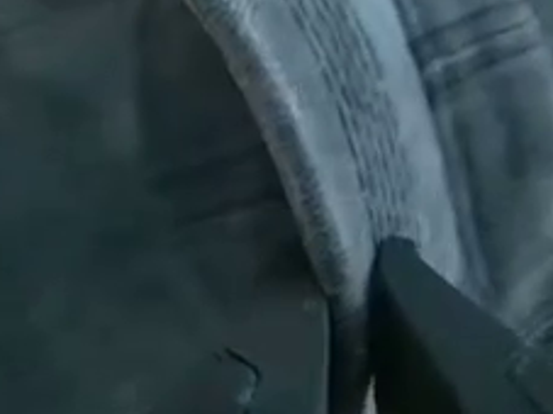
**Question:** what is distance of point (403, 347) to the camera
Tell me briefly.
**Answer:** Somewhere near 80 millimetres.

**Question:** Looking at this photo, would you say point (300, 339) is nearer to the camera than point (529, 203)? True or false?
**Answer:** True

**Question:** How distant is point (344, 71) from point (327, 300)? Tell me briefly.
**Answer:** Best guess: 30 millimetres.

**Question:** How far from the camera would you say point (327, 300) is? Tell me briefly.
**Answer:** Roughly 88 millimetres from the viewpoint.

